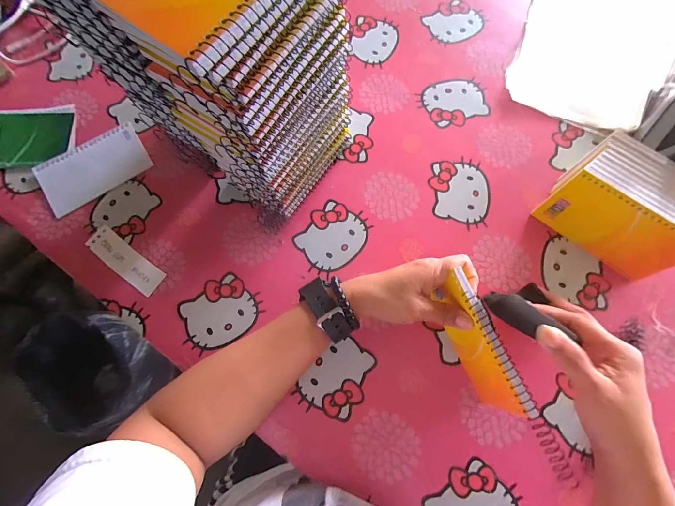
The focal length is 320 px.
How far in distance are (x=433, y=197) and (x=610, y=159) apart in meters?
0.17

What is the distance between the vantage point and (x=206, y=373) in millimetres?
276

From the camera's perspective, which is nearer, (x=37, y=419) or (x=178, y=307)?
(x=178, y=307)

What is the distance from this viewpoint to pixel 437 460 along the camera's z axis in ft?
1.03

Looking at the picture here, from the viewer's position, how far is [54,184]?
0.40m

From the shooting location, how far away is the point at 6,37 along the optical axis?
0.46m

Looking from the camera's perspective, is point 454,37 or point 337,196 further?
point 454,37

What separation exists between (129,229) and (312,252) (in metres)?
0.22

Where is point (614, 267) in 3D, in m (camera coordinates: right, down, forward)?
(0.310, 0.017, 0.356)

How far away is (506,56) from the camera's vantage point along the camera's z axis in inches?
17.52

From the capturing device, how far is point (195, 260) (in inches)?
14.78

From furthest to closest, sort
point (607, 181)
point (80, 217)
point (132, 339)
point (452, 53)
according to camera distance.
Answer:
point (132, 339) > point (452, 53) > point (80, 217) > point (607, 181)

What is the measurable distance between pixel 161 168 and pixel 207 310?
0.652 feet

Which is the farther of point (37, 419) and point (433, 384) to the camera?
point (37, 419)

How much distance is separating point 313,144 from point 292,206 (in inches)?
3.01

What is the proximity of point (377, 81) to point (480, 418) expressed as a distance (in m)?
0.43

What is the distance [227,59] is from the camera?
18.2cm

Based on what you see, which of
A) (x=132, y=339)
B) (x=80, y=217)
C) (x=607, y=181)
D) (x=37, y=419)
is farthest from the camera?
(x=37, y=419)

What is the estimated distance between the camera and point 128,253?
379 mm

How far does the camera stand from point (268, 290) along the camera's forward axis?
14.32 inches

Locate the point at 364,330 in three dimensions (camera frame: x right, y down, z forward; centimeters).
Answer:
(3.0, 8.5, 34.8)

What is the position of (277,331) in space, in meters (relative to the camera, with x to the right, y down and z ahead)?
(-0.055, 0.071, 0.289)

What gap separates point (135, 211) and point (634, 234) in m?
0.55
